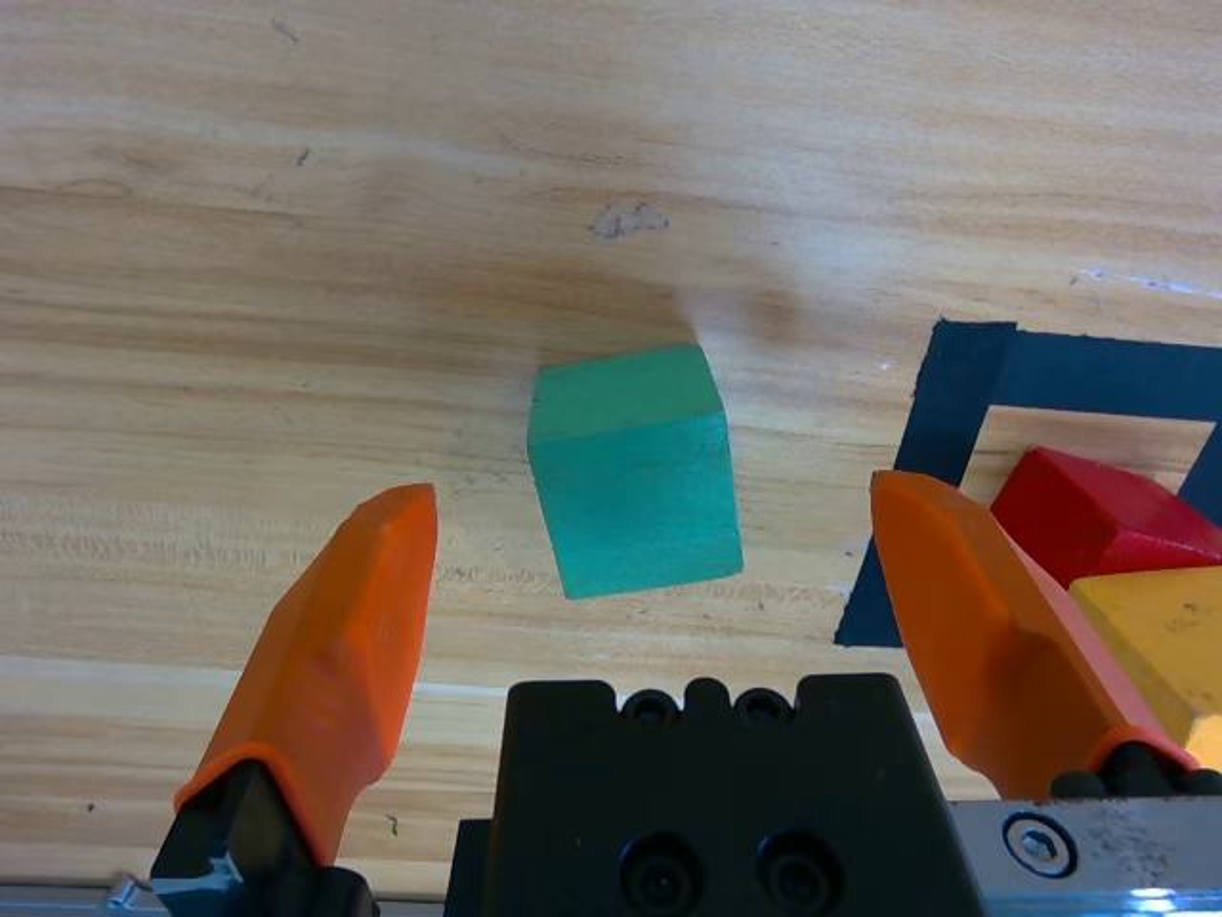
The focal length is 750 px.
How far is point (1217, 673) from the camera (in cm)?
14.1
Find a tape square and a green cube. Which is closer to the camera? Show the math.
Tape square: pixel (955, 459), depth ≈ 19.9 cm
Green cube: pixel (634, 470), depth ≈ 15.2 cm
Comparison: 15.2 < 19.9
Closer to the camera: green cube
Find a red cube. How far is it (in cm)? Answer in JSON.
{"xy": [1098, 526], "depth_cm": 17.0}
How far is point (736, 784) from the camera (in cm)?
6.7
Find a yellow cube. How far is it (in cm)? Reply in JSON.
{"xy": [1156, 650], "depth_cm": 14.7}
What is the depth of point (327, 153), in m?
0.16
